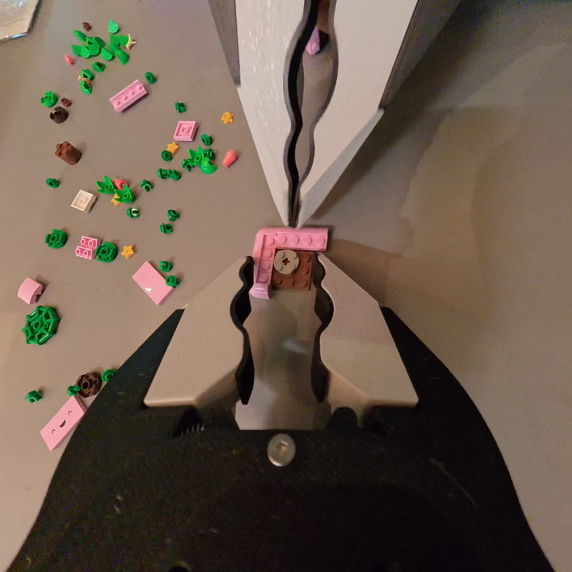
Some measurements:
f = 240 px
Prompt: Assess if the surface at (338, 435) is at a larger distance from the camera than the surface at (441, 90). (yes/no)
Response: No

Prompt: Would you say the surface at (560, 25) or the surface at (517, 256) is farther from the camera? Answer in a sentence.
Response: I think the surface at (560, 25).

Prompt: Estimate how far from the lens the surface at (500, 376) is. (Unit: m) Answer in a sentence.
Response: That's 0.120m.

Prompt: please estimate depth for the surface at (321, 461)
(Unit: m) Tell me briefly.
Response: 0.048m from the camera.

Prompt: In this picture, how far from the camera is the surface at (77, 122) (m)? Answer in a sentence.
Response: Its depth is about 0.230m.

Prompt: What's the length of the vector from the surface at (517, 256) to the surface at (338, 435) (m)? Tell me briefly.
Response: About 0.147m.

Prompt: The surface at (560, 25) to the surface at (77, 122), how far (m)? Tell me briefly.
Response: ~0.385m

